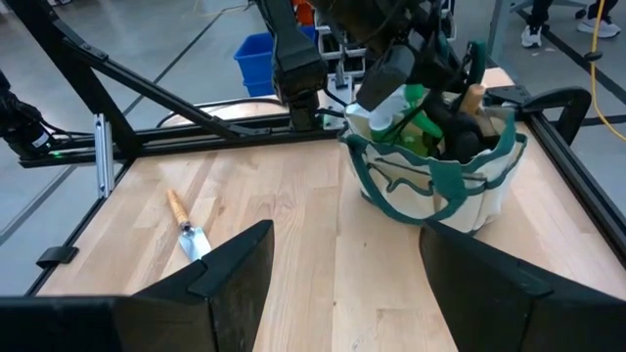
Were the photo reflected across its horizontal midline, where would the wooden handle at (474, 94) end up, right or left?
right

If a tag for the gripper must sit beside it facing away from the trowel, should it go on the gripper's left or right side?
right

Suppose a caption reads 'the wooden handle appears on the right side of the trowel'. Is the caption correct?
yes

